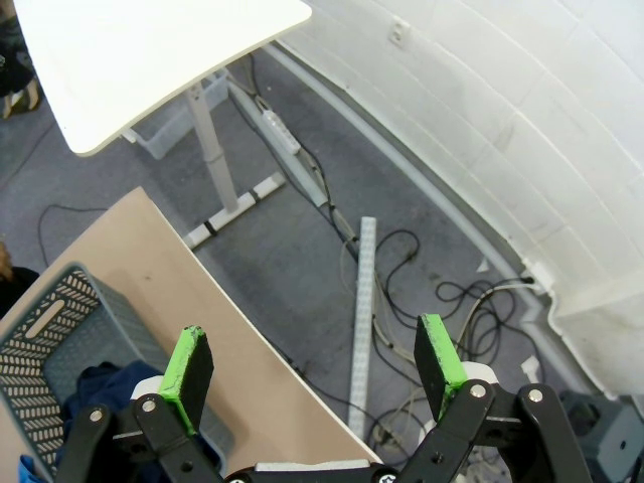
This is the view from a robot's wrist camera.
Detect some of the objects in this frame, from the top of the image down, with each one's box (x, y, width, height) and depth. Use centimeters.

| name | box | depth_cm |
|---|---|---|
| white table | [15, 0, 296, 248] | 62.3 |
| white wall socket | [388, 16, 23, 32] | 112.3 |
| black cable | [247, 53, 110, 208] | 151.7 |
| gray plastic crate | [129, 73, 99, 87] | 141.4 |
| white power strip | [262, 110, 39, 45] | 159.3 |
| black cable | [376, 228, 45, 102] | 148.3 |
| white wall socket | [521, 262, 33, 34] | 134.7 |
| gray plastic basket | [0, 264, 233, 215] | 45.6 |
| black cable | [435, 278, 111, 104] | 138.1 |
| dark blue cloth | [56, 361, 114, 122] | 31.1 |

